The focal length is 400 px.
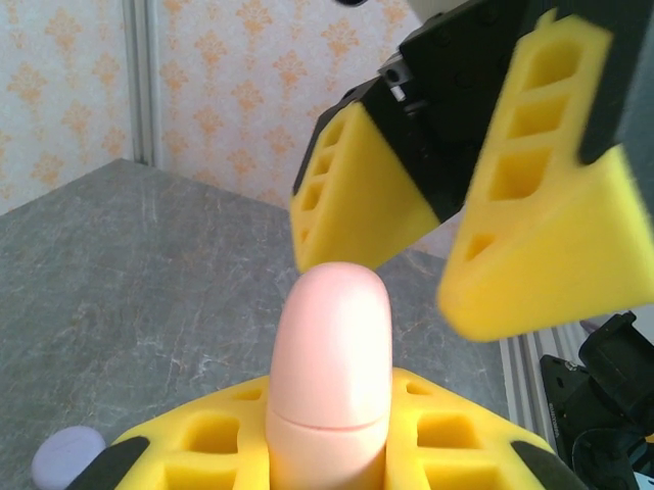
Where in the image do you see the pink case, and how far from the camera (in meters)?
(329, 348), 0.060 meters

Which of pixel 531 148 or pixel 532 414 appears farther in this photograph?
pixel 532 414

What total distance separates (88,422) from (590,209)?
413 millimetres

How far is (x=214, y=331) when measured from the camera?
46.1cm

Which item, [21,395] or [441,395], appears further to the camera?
[21,395]

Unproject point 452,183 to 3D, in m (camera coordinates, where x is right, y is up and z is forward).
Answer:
(0.051, 0.025, 0.158)

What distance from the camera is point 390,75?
0.154 metres

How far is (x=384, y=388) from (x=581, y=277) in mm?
42

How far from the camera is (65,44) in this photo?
57.3 centimetres

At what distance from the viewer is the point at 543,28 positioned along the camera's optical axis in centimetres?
8.4

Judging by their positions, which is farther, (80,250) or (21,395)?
(80,250)

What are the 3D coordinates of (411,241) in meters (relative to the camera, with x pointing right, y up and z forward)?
(0.032, 0.002, 0.146)

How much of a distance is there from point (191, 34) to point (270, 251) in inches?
15.48

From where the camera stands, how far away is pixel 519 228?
0.070m

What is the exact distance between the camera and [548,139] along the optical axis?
7.2 centimetres

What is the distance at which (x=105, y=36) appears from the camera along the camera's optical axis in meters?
0.634

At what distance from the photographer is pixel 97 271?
1.648 ft

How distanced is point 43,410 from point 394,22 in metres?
0.626
